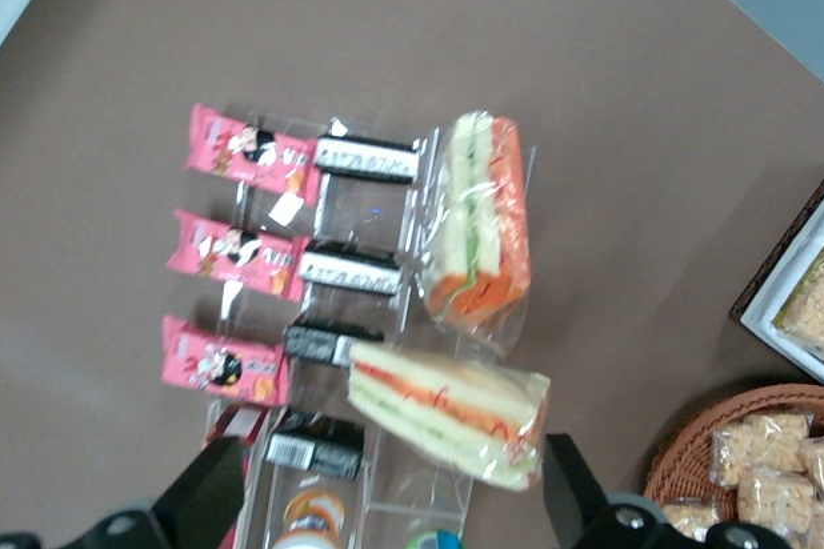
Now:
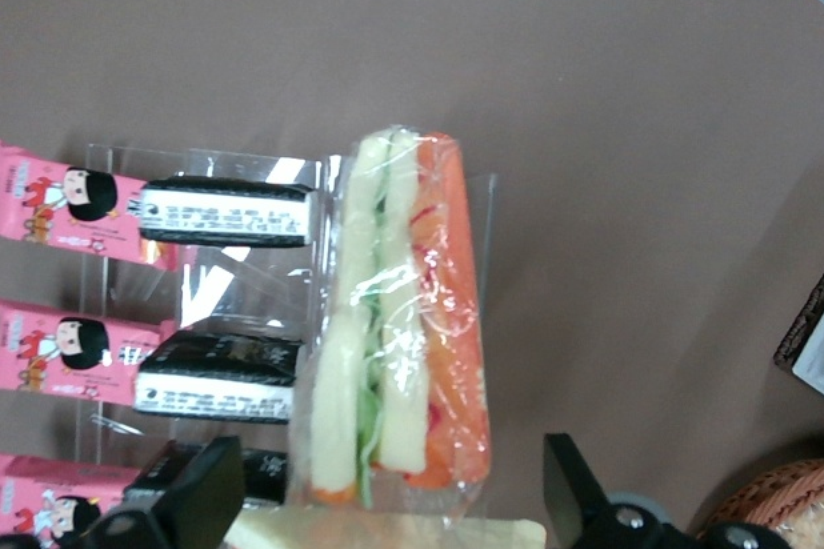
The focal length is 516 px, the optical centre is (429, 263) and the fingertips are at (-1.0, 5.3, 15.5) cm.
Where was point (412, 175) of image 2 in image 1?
[490, 139]
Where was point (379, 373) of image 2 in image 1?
[476, 232]
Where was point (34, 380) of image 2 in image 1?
[207, 268]
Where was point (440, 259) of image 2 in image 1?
[507, 183]
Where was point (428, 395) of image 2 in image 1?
[500, 247]
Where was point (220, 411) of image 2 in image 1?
[350, 284]
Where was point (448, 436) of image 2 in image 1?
[510, 267]
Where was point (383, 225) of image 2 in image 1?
[474, 165]
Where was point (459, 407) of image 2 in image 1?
[515, 254]
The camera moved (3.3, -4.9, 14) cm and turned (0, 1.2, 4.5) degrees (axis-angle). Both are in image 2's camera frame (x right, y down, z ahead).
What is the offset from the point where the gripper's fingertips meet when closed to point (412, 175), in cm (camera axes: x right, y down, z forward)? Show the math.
In image 1: (490, 139)
Lens distortion: small
Without the rotation = (490, 139) rotated by (0, -1.2, -4.5) degrees = (469, 135)
Parallax in x = 469 − 412 = 57 px
Pixels from centre = 469 − 429 = 40 px
Depth = (focal length × move right − pixels from centre × move ahead) / parallax = (516 × 3.3 − 40 × 14) / 57 = (1702.8 − 560) / 57 = 1142.8 / 57 = 20.0 cm
Right of the camera = (x − centre x) × depth / focal length = (412 − 429) × 20.0 / 516 = -0.7 cm
Down from the camera = (y − centre y) × depth / focal length = (175 − 263) × 20.0 / 516 = -3.4 cm
From the fingertips = (right, down, depth) − fingertips = (-0.7, -3.4, 20.0) − (-1.0, 5.3, 15.5) = (0.3, -8.7, 4.5) cm
Between the fingers? no
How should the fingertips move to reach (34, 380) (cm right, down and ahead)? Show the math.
In image 1: (207, 268)
Lens distortion: small
Without the rotation = (207, 268) rotated by (0, -1.2, -4.5) degrees = (195, 286)
Parallax in x = 195 − 34 = 161 px
Pixels from centre = 195 − 429 = -234 px
Depth = (focal length × move right − pixels from centre × move ahead) / parallax = (516 × 3.3 − (-234) × 14) / 161 = (1702.8 − (-3276)) / 161 = 4978.8 / 161 = 30.9 cm
Right of the camera ≈ -24.1 cm
Down from the camera ≈ 7.1 cm
From the fingertips = (right, down, depth) − fingertips = (-24.1, 7.1, 30.9) − (-1.0, 5.3, 15.5) = (-23.1, 1.8, 15.4) cm
Between the fingers? no
